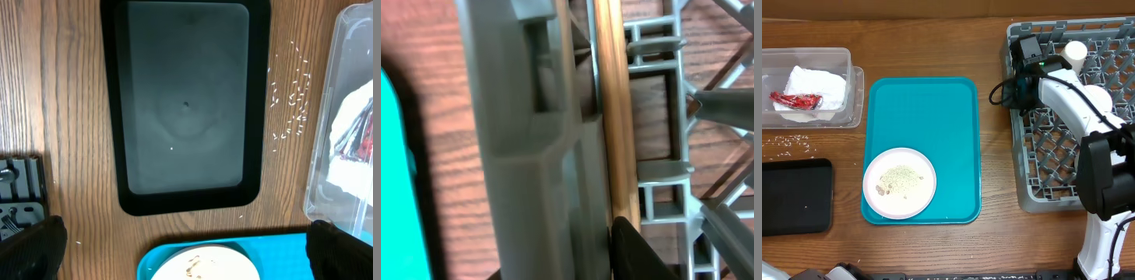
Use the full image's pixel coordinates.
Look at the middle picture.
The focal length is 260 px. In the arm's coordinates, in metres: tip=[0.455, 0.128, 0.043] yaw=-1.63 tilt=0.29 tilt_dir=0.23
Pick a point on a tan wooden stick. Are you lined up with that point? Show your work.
Tan wooden stick: pixel (610, 86)
Where the gripper would land: (591, 186)
Gap right in the picture: about 0.009 m
Gap up in the picture: about 0.052 m
Picture right, in the arm's axes = (cos(yaw), sin(yaw)) = (cos(-1.63), sin(-1.63)) = (-0.059, -0.998)
Picture up, in the arm's axes = (-sin(yaw), cos(yaw)) = (0.998, -0.059)
Move = gap right * picture right + gap up * picture up = 0.009 * (-0.059, -0.998) + 0.052 * (0.998, -0.059) = (0.051, -0.012) m
Target = tip + move = (0.455, 0.128) + (0.051, -0.012) = (0.506, 0.116) m
Length of the move = sqrt(0.051^2 + (-0.012)^2) = 0.052 m
Lined up (within 0.02 m)? 0.052 >= 0.02, so no
